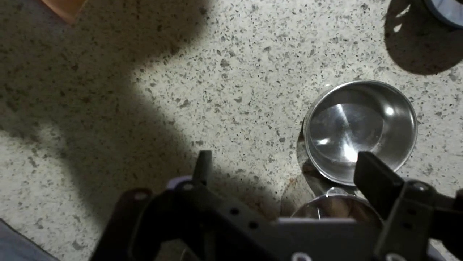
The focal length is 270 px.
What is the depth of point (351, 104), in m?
0.301
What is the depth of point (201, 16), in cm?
29.0
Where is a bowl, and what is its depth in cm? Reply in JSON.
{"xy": [360, 118], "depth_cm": 30.3}
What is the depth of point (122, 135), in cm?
33.0
